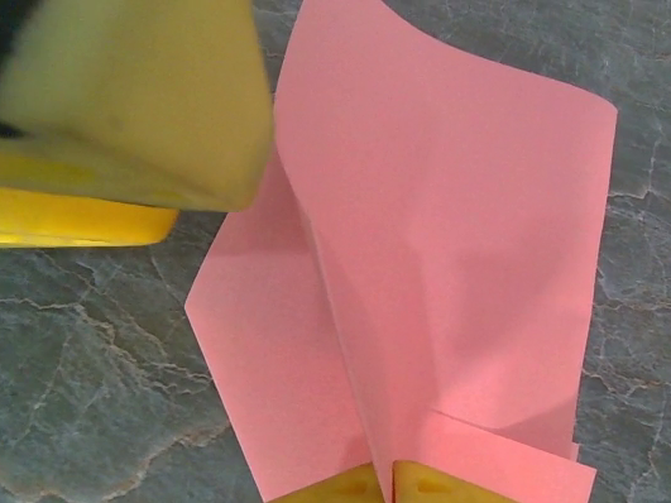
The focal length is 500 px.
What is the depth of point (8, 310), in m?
0.12
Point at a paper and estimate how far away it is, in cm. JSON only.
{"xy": [389, 312], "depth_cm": 12.4}
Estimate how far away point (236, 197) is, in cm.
6.8
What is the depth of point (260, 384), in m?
0.12
